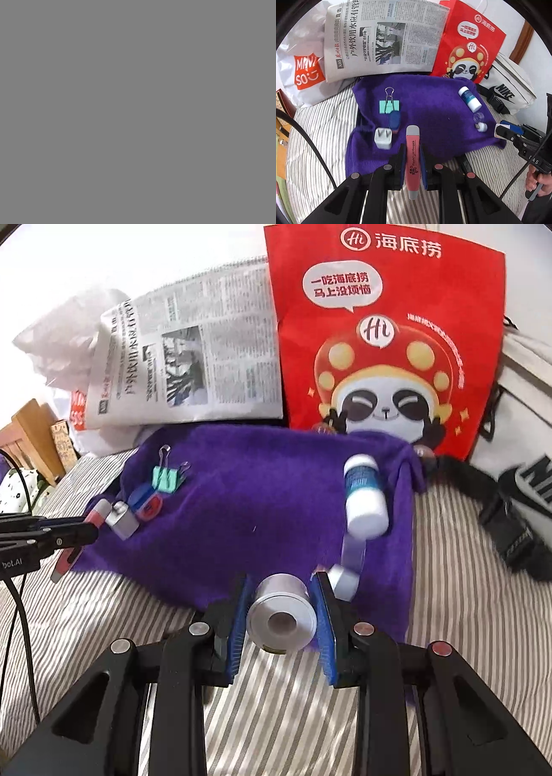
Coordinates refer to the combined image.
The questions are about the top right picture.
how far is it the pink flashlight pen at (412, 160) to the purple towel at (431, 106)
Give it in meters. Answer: 0.168 m or so.
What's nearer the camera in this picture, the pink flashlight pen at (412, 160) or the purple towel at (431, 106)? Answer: the pink flashlight pen
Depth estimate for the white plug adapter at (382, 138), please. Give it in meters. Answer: Approximately 0.161 m.
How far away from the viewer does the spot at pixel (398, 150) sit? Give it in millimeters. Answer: Roughly 182 mm.
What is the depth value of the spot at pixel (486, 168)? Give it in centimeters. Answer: About 18.7 cm from the camera.
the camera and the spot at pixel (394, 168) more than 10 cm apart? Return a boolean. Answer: false
